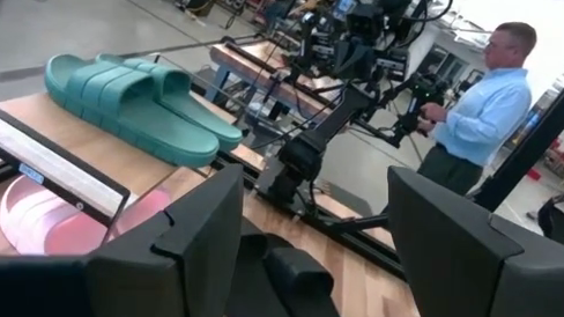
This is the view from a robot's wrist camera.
Question: Which has the larger distance to the camera, the light blue shirt or the green slide at [105, 91]?
Answer: The light blue shirt

Question: How long is the green slide at [105, 91] physically? Answer in m. Roughly is fine.
Answer: 0.25 meters

